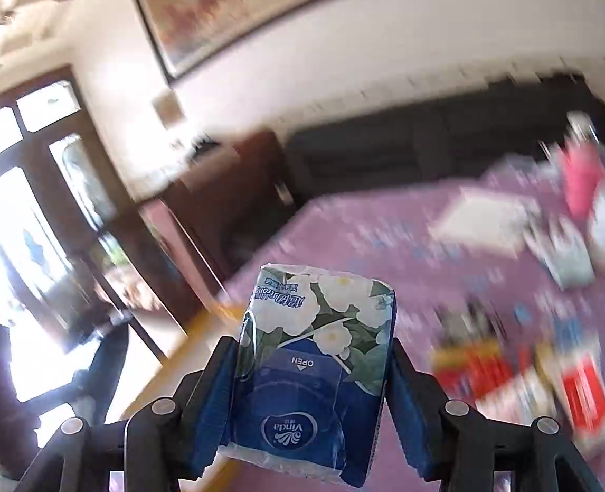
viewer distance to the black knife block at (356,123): no black knife block in view
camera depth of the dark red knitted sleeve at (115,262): no dark red knitted sleeve in this image
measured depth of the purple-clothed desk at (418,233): 63 centimeters
